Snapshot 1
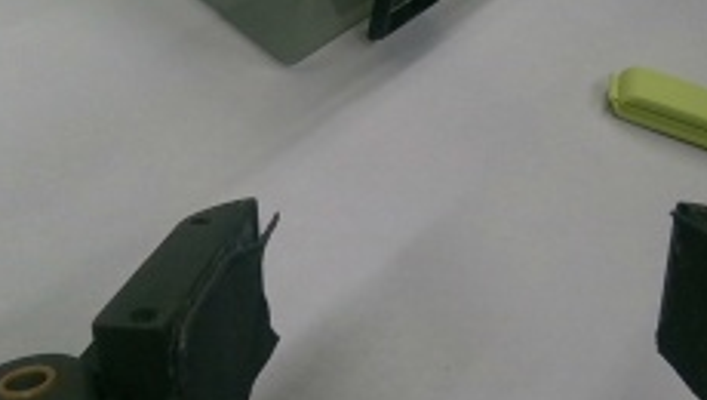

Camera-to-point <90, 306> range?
13.1 cm.
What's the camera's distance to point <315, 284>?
14.3 cm.
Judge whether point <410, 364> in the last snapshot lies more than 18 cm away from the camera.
No.
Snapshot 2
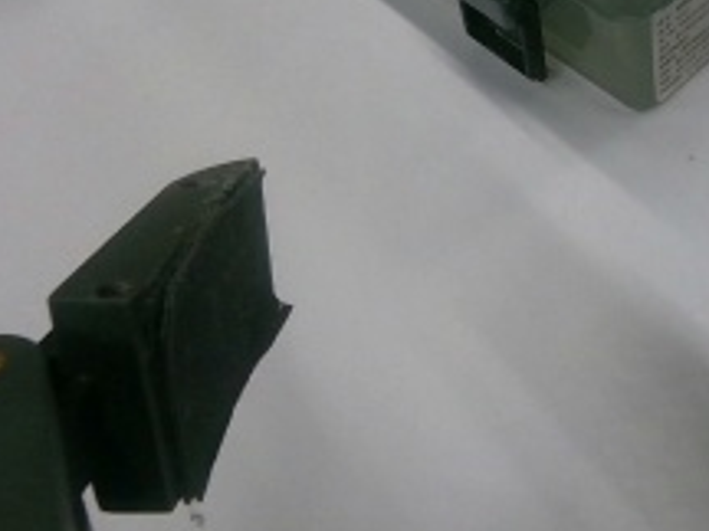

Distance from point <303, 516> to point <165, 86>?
13.9 cm.
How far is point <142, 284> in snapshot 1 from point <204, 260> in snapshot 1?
0.8 cm.
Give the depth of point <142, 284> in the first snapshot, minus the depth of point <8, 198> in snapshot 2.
-14.7 cm.
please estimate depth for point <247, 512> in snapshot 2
14.5 cm.
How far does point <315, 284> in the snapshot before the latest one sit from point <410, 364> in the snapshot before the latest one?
2.6 cm.
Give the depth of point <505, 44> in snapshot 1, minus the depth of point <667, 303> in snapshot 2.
7.0 cm.
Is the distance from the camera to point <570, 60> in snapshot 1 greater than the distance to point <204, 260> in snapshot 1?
Yes.
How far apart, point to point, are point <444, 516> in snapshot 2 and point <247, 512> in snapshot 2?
4.0 cm.
